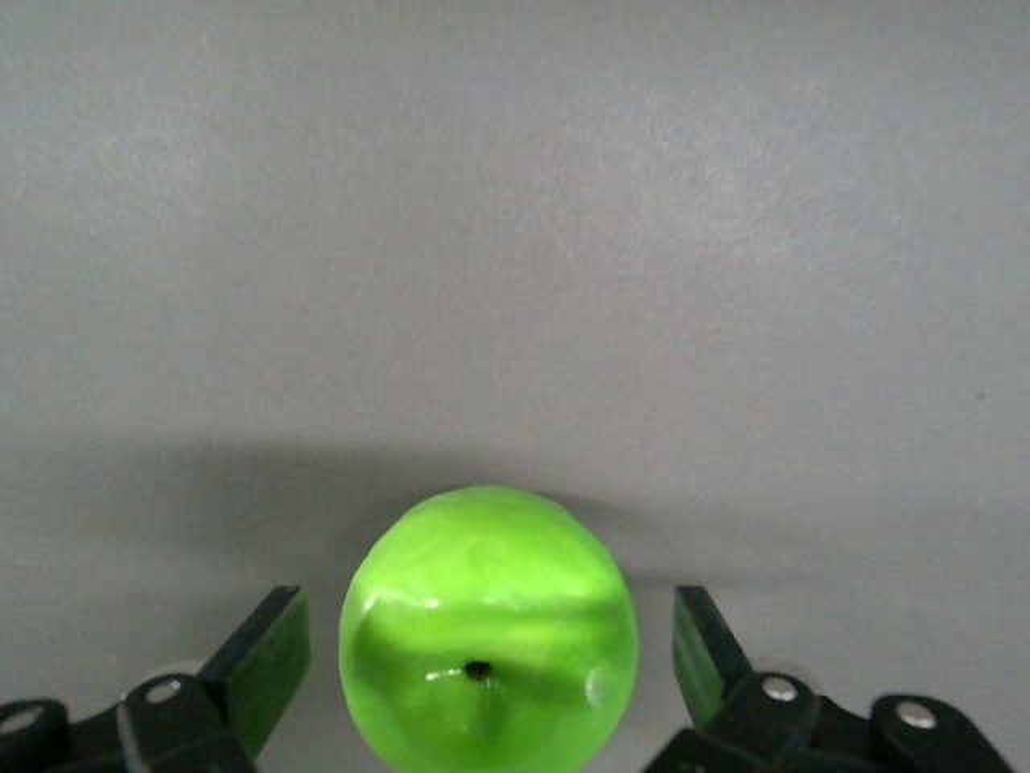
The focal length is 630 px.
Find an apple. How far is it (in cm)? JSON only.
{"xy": [488, 628], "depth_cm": 14.3}
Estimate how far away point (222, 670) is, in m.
0.116
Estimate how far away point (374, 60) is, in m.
0.199
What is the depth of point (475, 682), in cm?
14.4
